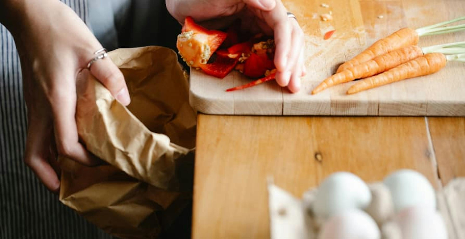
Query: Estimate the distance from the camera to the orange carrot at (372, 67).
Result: Approx. 94.2 cm.
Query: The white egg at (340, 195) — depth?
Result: Approx. 68.8 cm.
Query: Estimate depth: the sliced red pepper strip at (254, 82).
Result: Approx. 91.3 cm.
